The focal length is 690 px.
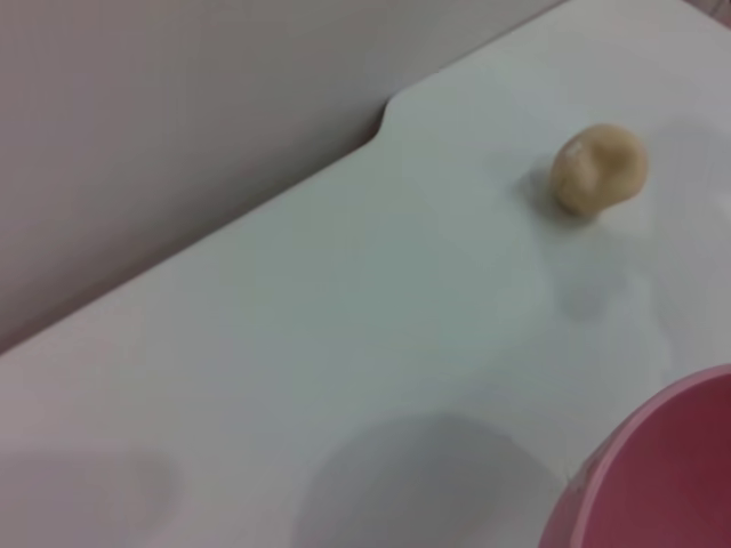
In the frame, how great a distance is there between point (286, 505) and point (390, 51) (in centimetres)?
30.0

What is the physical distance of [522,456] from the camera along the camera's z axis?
1.168 ft

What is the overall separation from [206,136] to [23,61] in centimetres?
12.2

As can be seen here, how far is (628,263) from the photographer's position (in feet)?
1.498

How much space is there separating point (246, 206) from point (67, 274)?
127 millimetres

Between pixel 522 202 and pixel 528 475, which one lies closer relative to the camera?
pixel 528 475

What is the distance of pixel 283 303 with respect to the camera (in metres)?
0.381

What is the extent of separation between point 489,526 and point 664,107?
1.318ft

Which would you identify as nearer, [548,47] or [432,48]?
[432,48]

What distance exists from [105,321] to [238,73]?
14.4 cm

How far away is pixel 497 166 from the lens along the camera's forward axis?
48.8 cm

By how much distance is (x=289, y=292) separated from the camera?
1.268 ft

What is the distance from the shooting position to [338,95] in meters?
0.454

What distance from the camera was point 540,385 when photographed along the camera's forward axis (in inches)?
15.12

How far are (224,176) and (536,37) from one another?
0.330m

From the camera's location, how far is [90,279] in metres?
0.385

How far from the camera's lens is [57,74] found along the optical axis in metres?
0.280

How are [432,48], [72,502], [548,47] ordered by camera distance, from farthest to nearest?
[548,47] → [432,48] → [72,502]

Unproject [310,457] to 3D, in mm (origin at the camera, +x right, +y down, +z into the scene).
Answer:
(-23, 86, 331)

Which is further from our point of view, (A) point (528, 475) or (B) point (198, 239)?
(B) point (198, 239)

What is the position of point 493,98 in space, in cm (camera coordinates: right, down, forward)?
(10.4, -13.6, 53.4)

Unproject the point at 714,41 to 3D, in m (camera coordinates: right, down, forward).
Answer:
(0.337, -0.222, 0.663)

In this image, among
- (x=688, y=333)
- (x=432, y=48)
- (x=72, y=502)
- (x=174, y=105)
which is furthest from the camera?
(x=432, y=48)
